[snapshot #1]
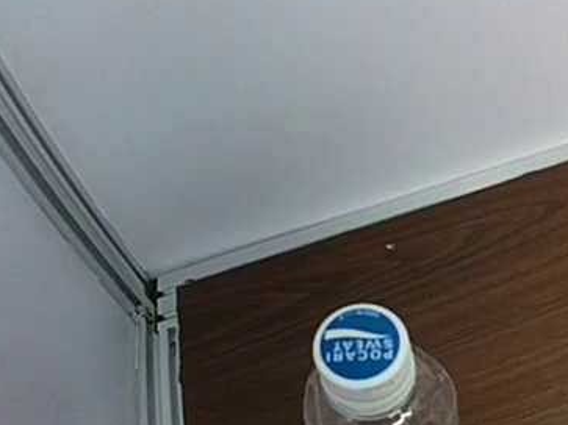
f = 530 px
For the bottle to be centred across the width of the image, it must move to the left.
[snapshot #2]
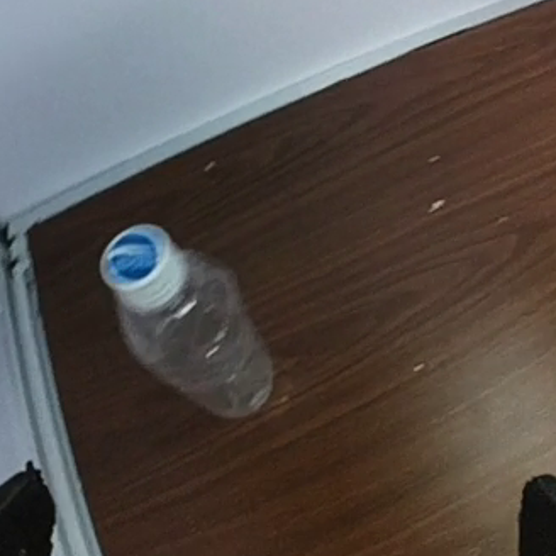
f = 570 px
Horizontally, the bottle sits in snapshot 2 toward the left.
